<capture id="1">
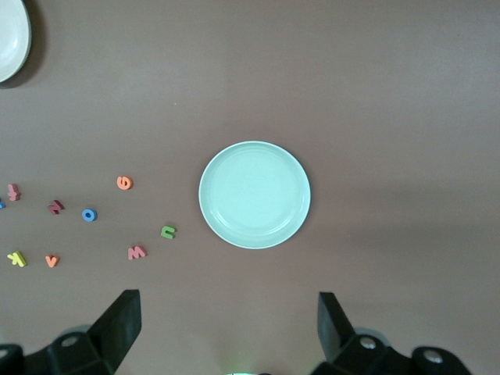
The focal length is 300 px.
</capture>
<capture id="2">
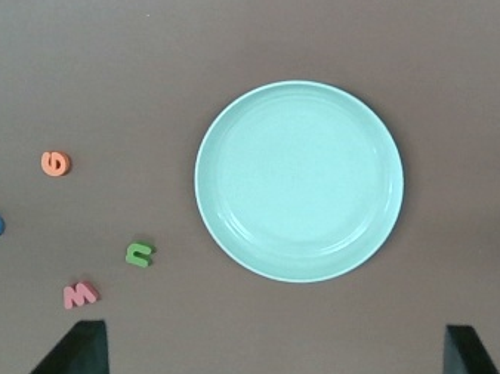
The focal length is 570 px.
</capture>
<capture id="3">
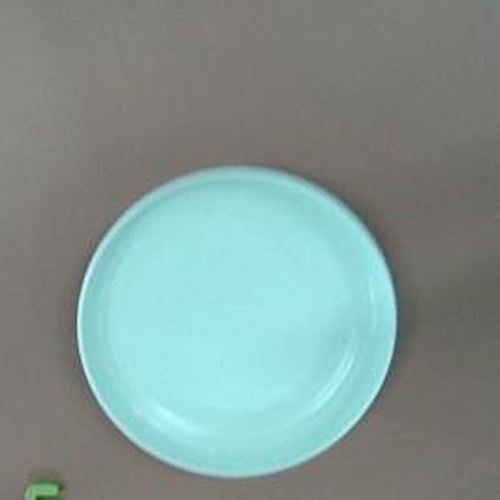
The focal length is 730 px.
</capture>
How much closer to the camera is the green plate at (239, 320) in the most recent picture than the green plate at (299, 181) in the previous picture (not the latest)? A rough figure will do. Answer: 90 millimeters
